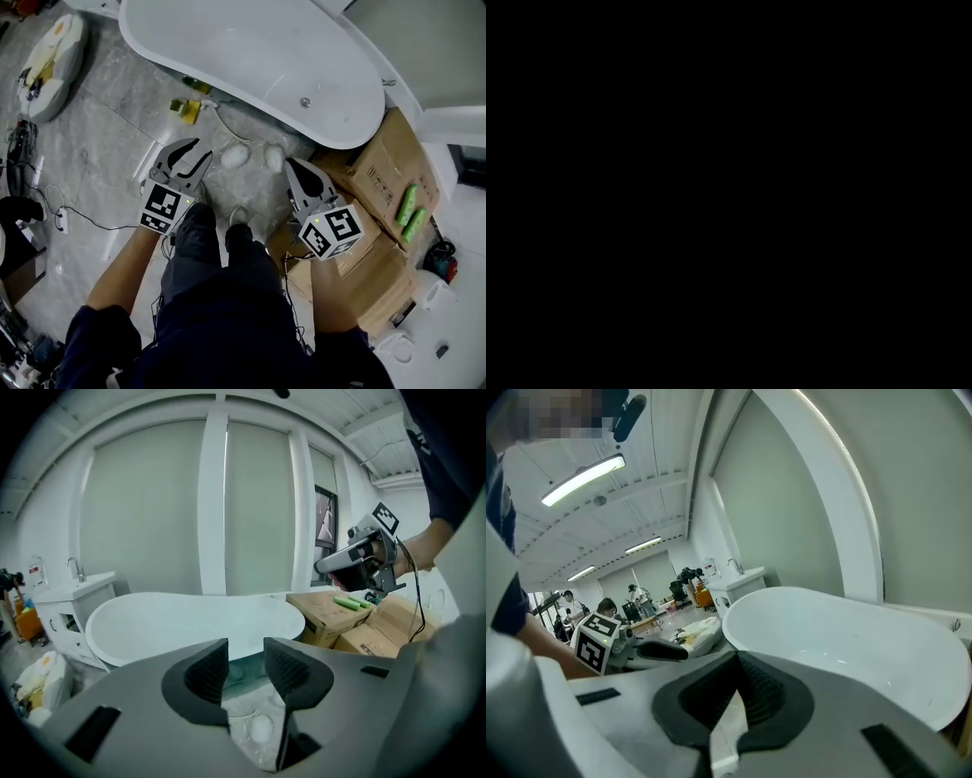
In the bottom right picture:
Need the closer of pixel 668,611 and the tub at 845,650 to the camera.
The tub at 845,650.
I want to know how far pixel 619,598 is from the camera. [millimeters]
4083 millimeters.
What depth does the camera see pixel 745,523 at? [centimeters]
160.2 centimeters.
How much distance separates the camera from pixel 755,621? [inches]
37.6 inches.
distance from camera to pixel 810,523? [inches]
32.5 inches.
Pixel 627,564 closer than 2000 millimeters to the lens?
No.
